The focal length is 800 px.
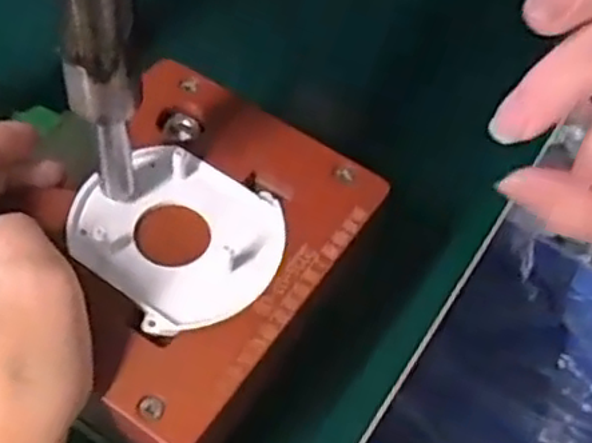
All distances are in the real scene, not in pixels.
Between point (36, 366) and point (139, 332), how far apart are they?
41mm

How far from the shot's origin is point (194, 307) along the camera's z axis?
246mm

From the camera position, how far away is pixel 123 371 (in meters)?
0.231

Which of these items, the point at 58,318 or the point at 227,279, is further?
the point at 227,279

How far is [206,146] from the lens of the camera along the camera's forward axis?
0.282m

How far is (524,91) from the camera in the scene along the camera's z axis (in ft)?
0.733

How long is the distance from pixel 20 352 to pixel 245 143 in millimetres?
116

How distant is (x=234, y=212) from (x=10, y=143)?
0.077 metres

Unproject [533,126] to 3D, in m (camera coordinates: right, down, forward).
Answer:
(0.061, -0.025, 0.222)

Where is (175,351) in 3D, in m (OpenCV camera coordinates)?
(-0.037, 0.040, 0.237)

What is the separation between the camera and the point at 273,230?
26.5 cm

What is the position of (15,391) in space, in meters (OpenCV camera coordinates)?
(-0.075, 0.045, 0.202)

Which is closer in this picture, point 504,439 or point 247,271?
point 247,271

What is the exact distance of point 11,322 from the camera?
0.668 ft

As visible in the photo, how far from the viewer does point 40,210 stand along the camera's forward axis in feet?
0.838

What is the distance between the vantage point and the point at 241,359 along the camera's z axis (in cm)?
23.7

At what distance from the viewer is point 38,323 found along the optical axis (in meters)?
0.206

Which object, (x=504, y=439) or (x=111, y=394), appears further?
(x=504, y=439)

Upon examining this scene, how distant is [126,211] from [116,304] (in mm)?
36

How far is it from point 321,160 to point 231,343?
0.077 m

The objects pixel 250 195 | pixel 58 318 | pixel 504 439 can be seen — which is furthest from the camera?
pixel 504 439

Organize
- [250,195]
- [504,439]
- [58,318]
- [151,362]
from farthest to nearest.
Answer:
1. [504,439]
2. [250,195]
3. [151,362]
4. [58,318]

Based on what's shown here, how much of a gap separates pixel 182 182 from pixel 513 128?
0.108 m
